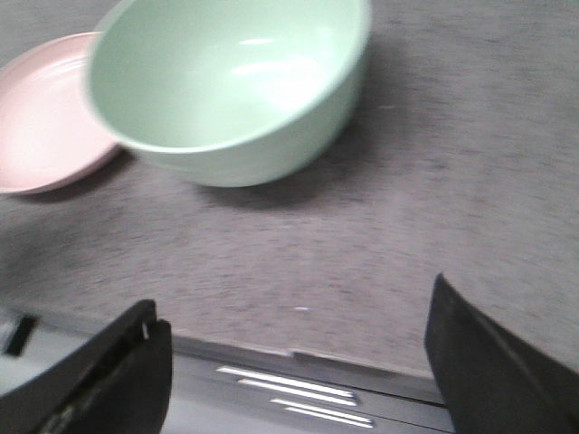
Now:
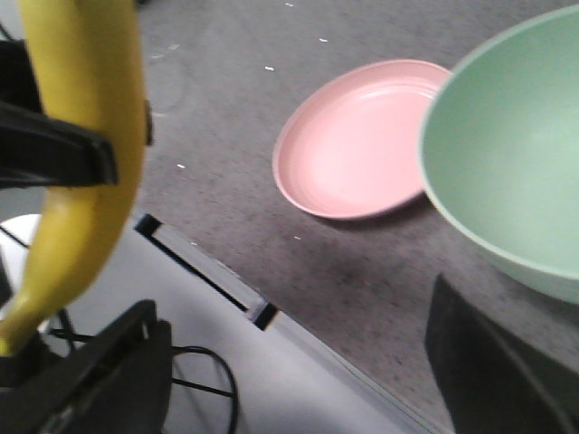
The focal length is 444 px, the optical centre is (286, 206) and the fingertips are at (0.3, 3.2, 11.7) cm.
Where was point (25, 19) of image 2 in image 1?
out of view
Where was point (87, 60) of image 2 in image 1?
out of view
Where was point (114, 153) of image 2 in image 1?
out of view
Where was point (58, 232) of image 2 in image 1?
out of view
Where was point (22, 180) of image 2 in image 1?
out of view
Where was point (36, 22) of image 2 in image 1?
out of view
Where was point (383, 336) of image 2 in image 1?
[112, 281]
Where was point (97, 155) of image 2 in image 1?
out of view
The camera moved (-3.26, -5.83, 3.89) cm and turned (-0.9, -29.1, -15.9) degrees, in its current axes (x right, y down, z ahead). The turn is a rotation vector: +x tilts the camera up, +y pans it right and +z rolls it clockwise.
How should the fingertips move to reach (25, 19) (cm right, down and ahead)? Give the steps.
In image 1: out of view, so can't triangulate
Depth ≈ 16.0 cm
Right of the camera = (x - centre x) · depth / focal length = (25 - 286) · 16.0 / 444 = -9.4 cm
Down from the camera = (y - centre y) · depth / focal length = (19 - 206) · 16.0 / 444 = -6.7 cm
From the fingertips = (right, down, depth) - fingertips = (-9.4, -6.7, 16.0) - (0.3, 3.2, 11.7) = (-9.7, -9.9, 4.3) cm
Is that point where the fingertips would close? no
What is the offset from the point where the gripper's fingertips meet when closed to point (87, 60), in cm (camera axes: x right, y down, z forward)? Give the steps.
In image 1: out of view, so can't triangulate
Depth ≈ 16.7 cm
Right of the camera = (x - centre x) · depth / focal length = (87 - 286) · 16.7 / 444 = -7.5 cm
Down from the camera = (y - centre y) · depth / focal length = (60 - 206) · 16.7 / 444 = -5.5 cm
From the fingertips = (right, down, depth) - fingertips = (-7.5, -5.5, 16.7) - (0.3, 3.2, 11.7) = (-7.8, -8.7, 5.0) cm
Is that point where the fingertips would close? no
